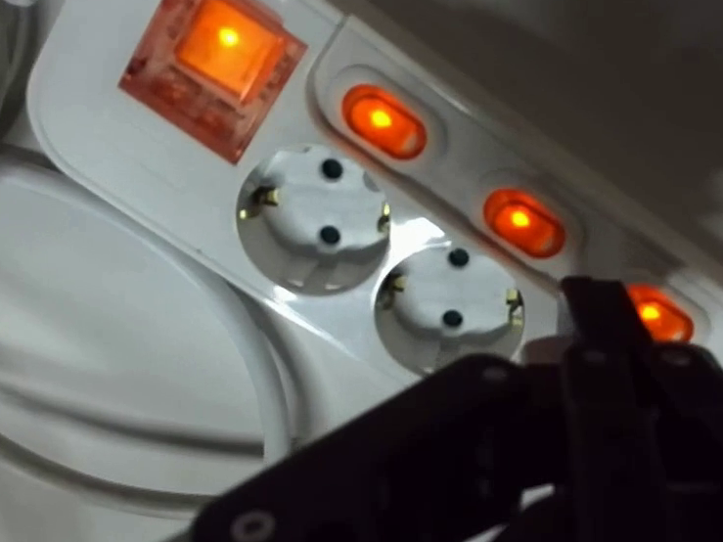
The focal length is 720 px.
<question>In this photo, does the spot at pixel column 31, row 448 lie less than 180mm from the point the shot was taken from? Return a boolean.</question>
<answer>false</answer>
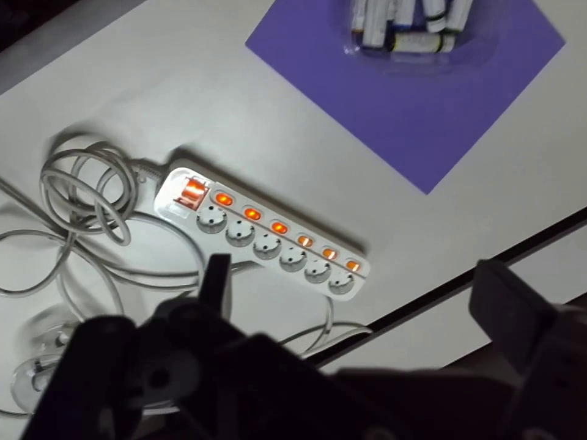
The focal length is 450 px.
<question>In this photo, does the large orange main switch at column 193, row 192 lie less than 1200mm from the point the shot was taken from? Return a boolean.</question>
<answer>true</answer>
